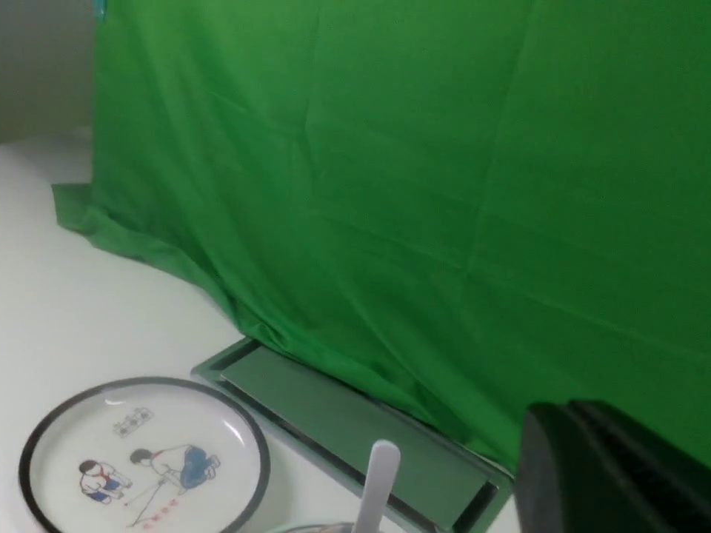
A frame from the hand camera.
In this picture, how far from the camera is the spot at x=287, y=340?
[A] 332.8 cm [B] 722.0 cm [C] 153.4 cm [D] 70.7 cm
D
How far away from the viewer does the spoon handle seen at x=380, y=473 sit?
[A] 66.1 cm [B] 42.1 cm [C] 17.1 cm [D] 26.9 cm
B
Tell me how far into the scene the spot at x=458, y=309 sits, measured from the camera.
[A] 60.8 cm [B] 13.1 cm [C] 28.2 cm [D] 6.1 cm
A
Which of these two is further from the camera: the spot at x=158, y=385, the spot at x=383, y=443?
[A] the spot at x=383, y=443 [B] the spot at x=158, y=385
B
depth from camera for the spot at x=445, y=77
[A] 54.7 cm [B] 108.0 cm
A
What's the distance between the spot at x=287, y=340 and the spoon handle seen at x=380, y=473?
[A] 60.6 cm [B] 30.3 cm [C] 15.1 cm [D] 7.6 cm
B
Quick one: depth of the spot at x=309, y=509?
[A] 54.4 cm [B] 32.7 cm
A
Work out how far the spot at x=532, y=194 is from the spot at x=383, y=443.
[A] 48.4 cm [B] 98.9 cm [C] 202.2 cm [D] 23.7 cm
D
